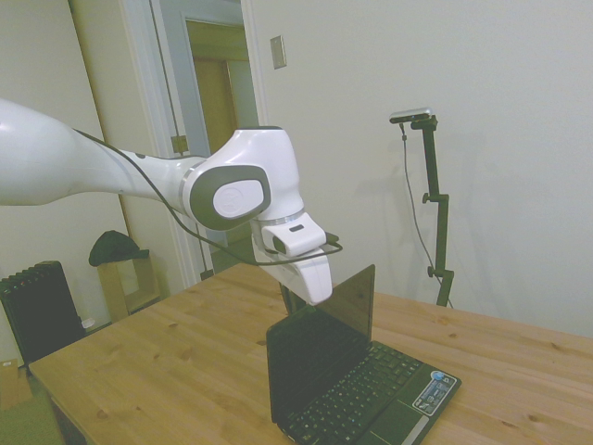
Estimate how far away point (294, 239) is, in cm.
50.4
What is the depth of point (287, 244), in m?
0.500
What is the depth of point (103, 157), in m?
0.476
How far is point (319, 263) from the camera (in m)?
0.509
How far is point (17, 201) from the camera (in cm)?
36.9
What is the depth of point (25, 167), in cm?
34.9
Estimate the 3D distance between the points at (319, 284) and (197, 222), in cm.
18.5
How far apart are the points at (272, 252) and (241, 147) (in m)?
0.168
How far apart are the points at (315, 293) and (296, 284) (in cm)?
4.6
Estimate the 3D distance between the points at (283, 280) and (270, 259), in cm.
4.5
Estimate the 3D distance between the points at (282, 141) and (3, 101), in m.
0.305
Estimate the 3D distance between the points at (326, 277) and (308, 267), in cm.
3.4
